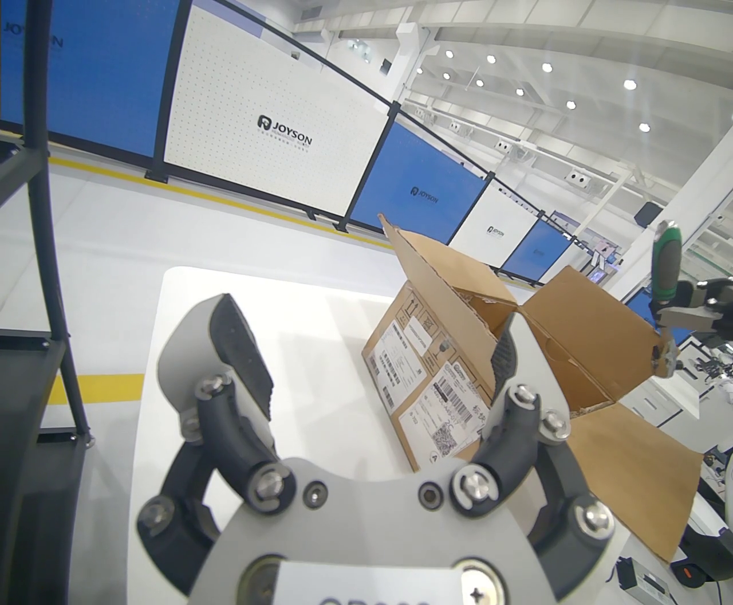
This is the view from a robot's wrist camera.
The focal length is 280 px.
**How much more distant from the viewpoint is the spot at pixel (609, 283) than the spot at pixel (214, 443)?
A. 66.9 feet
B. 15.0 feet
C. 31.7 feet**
B

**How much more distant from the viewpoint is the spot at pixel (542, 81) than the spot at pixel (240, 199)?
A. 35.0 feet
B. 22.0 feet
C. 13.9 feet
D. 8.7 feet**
D

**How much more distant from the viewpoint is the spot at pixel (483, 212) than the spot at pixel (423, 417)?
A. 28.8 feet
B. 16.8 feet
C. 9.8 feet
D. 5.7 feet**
C

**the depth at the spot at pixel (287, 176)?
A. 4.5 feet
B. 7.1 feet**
B

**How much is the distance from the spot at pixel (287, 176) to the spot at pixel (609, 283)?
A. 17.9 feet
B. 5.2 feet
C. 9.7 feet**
A

